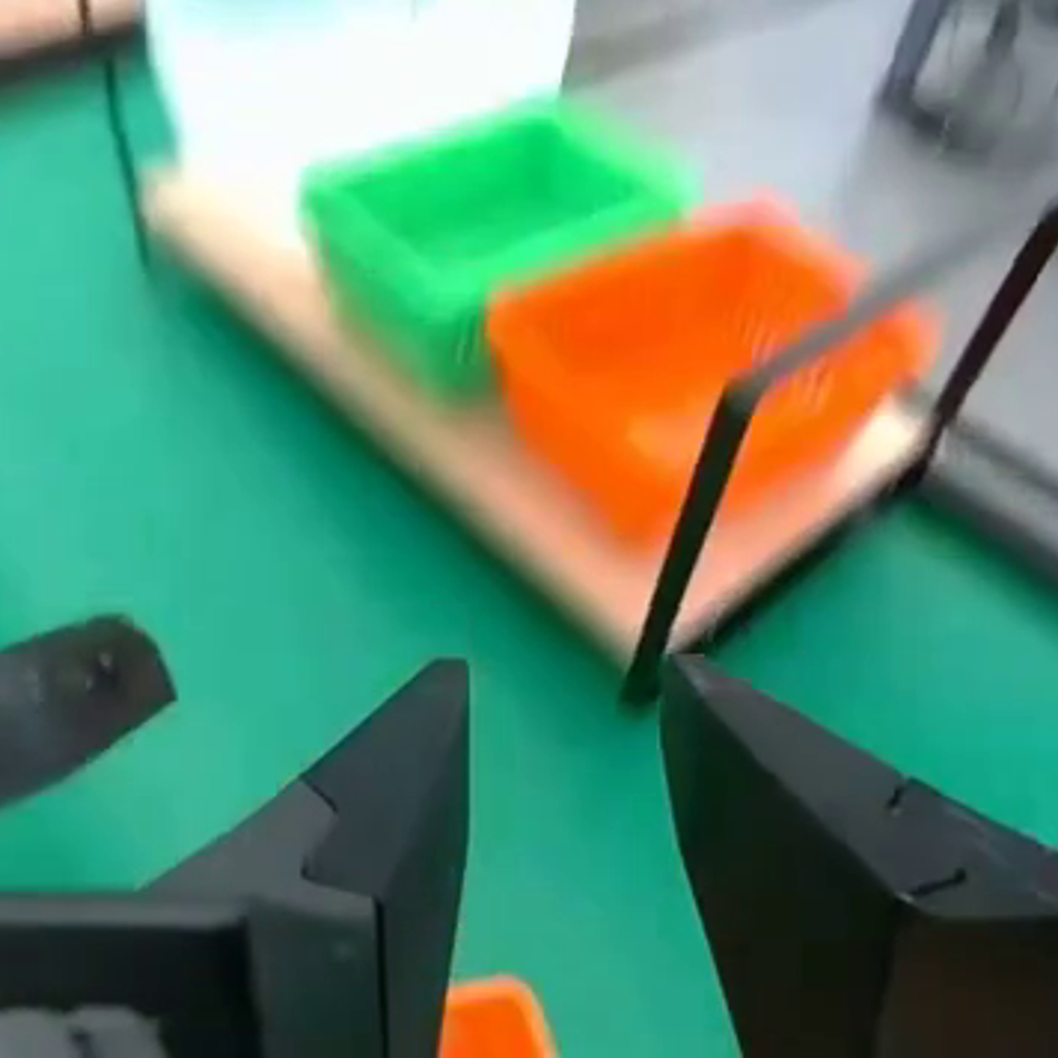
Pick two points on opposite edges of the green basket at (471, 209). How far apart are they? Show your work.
Actual span ≈ 15.3 cm
Edges: (355, 320), (586, 114)
Span in pixels = sqrt((586 - 355)^2 + (320 - 114)^2) = 310 px
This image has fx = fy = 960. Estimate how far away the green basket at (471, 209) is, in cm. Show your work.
Depth = focal length * actual span / span in pixels = 960 * 15.3 / 310 = 47.4 cm
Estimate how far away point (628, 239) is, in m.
0.404
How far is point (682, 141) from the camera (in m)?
2.238
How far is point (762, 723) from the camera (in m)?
0.085
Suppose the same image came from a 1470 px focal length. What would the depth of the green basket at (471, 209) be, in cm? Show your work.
Depth = focal length * actual span / span in pixels = 1470 * 15.3 / 310 = 72.6 cm
